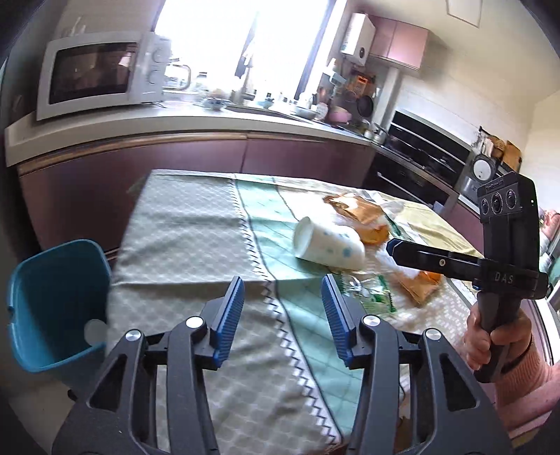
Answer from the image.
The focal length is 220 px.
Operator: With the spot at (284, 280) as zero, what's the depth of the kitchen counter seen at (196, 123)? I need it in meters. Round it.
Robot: 0.28 metres
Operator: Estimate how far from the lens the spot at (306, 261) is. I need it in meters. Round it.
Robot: 0.27 metres
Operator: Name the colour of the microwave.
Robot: White
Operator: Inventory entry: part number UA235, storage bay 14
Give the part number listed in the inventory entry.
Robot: UA235
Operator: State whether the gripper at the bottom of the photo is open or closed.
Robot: The gripper is open.
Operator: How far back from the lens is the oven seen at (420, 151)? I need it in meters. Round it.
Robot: 1.58 metres
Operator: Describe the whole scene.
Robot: This is a kitchen with a cloth-covered table in front of a counter that runs beneath a bright window. Several packets and wrappers lie on the table, and appliances stand around the room. On the right, a person's hand holds a black device.
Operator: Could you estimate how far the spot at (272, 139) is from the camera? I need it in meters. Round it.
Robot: 0.79 metres
